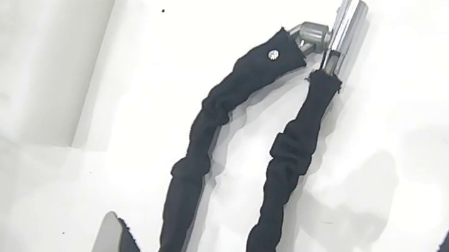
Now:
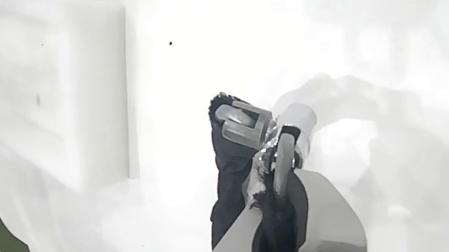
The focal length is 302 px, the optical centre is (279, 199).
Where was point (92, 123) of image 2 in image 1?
[54, 66]
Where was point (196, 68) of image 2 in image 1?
[184, 34]
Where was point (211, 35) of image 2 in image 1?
[207, 7]
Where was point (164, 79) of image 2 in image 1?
[147, 42]
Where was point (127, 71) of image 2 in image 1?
[106, 33]
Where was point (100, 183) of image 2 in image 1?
[38, 139]
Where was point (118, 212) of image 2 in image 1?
[40, 192]
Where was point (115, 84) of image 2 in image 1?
[90, 40]
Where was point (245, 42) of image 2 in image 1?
[238, 15]
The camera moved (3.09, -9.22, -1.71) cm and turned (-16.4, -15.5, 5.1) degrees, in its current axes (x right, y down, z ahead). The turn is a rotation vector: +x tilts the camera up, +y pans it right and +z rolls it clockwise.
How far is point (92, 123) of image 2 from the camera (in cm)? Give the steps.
Match in image 1: (54, 66)
Lens distortion: too large to triangulate
Depth by eye ≈ 24.5 cm
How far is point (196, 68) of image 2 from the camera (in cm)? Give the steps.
Match in image 1: (184, 34)
Lens distortion: too large to triangulate
Depth by eye ≈ 21.7 cm
